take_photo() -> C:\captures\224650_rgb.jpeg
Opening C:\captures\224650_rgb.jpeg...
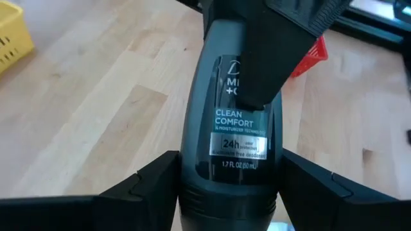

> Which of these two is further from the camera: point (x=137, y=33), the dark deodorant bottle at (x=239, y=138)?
Point (x=137, y=33)
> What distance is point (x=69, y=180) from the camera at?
21.9cm
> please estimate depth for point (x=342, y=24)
40.8cm
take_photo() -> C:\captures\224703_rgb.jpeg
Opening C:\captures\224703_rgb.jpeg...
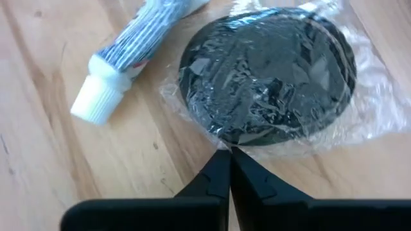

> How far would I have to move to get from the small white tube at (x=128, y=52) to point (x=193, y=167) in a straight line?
5.8cm
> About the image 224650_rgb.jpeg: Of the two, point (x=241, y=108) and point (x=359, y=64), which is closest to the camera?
Point (x=241, y=108)
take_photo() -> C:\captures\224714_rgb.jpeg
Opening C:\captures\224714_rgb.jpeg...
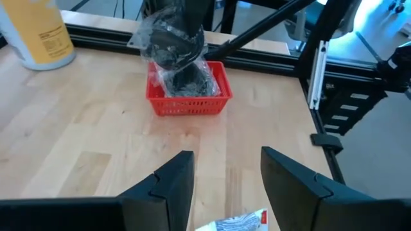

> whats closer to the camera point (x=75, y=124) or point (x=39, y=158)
Point (x=39, y=158)
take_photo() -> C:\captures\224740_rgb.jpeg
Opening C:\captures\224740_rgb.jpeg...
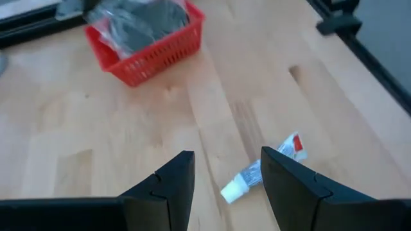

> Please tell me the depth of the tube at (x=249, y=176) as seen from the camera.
20.3cm
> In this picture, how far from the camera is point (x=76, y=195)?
24.2cm
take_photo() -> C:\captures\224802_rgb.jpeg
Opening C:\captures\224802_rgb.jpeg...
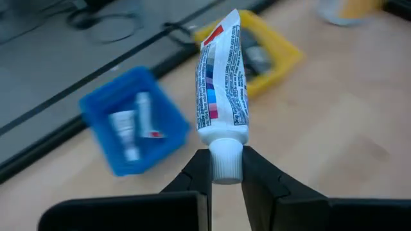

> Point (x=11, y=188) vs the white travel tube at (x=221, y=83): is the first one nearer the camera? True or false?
False
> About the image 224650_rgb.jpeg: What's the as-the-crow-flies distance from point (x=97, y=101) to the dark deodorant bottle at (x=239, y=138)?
24.3cm
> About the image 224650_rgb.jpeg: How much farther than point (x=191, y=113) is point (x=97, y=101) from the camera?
17.9cm
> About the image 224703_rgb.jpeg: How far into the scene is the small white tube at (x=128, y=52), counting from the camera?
8.7cm
